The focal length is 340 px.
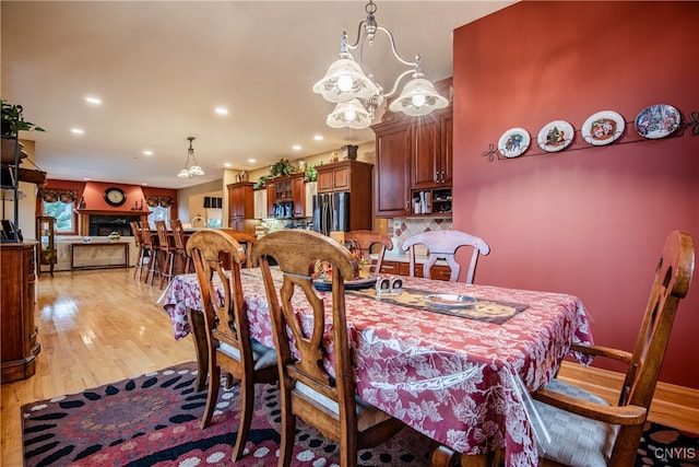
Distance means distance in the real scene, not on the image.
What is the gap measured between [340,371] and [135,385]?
1951 millimetres

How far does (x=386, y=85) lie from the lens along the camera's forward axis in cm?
389

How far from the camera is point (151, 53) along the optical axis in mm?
3100

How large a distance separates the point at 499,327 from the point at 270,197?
22.8 ft

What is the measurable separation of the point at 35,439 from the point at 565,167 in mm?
3419

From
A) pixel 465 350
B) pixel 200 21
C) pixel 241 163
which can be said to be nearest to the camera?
pixel 465 350

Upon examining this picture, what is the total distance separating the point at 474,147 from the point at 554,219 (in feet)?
2.77

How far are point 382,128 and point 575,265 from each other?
2.51 meters

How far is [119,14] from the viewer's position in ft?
8.41

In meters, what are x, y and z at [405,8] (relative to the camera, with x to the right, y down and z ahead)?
(0.42, -1.69, 2.52)

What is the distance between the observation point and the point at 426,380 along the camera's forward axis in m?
0.88

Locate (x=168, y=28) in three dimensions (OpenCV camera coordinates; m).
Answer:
(-1.48, -1.67, 2.75)

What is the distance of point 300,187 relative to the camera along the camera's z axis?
681cm

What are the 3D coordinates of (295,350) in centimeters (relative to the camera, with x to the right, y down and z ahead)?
(-20, 44, 126)

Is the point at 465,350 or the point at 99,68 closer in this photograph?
the point at 465,350

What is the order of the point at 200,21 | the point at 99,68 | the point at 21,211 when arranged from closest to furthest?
the point at 200,21 → the point at 99,68 → the point at 21,211

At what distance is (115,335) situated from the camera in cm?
324

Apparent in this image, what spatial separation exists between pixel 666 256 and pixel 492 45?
2.23 m

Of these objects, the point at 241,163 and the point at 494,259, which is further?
the point at 241,163

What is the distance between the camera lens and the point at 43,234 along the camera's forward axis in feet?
25.2

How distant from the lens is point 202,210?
479 inches

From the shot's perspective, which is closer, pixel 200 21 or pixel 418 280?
pixel 418 280

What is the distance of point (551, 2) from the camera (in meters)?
2.35
